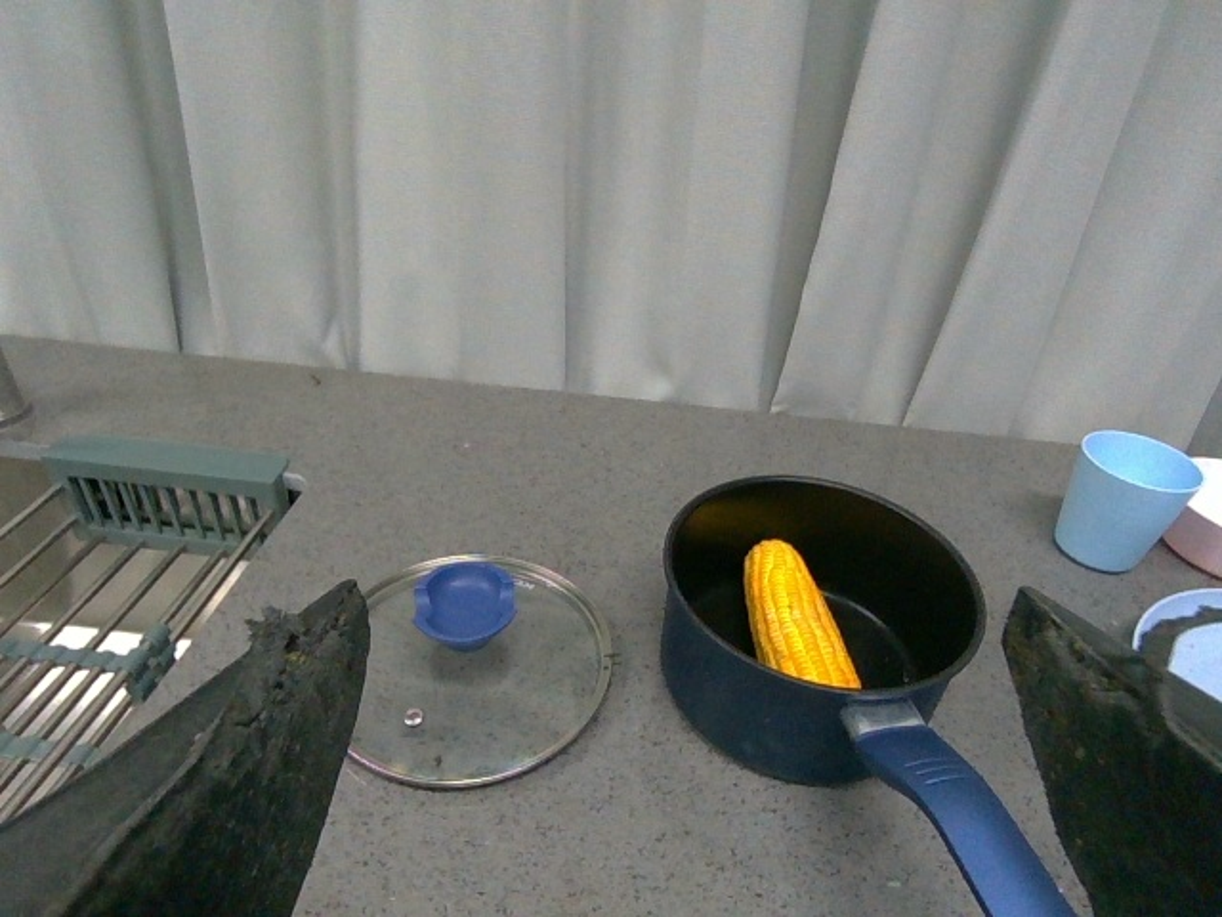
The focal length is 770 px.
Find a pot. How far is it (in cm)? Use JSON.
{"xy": [764, 717], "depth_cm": 37.0}
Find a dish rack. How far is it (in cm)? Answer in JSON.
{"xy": [117, 574], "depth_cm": 60.4}
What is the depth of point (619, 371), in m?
0.734
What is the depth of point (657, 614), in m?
0.497
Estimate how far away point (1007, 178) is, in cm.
57.7
